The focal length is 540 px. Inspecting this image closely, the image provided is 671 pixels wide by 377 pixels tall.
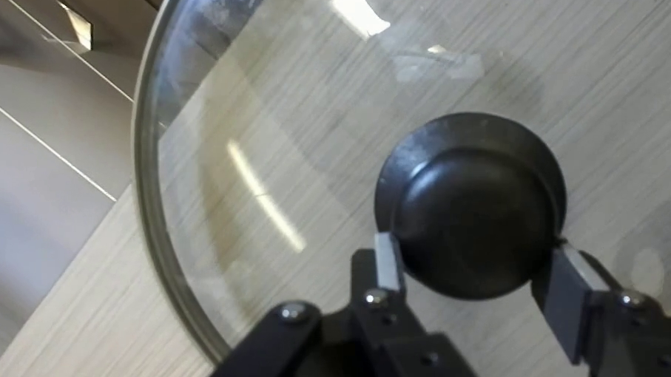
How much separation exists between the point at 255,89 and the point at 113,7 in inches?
30.72

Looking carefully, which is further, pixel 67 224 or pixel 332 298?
pixel 67 224

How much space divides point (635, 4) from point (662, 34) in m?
0.01

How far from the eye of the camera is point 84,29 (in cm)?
73.2

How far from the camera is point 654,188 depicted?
201mm

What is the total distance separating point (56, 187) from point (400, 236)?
398 mm

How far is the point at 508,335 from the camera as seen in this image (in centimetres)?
22.6

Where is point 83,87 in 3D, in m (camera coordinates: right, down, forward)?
(-0.280, -0.112, 0.629)

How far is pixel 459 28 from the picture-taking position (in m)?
0.20

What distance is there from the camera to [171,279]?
8.89 inches

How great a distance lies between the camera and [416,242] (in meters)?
0.16

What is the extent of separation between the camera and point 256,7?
20.8 centimetres

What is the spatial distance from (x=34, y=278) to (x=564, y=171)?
0.33 m

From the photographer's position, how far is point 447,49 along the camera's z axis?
7.91 inches

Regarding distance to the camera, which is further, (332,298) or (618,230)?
(332,298)

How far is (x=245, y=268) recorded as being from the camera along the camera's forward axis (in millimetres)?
238

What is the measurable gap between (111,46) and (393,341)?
2.516 ft

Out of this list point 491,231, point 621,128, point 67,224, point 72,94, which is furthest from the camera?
point 72,94

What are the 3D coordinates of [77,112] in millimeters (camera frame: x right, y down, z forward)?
(-265, -78, 583)

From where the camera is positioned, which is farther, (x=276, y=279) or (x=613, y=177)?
(x=276, y=279)

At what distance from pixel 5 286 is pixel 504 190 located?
1.038ft

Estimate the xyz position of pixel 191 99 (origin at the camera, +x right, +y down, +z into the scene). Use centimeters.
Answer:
(-5.7, -3.5, 22.2)

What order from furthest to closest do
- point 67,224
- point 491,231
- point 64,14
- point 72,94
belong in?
1. point 64,14
2. point 72,94
3. point 67,224
4. point 491,231
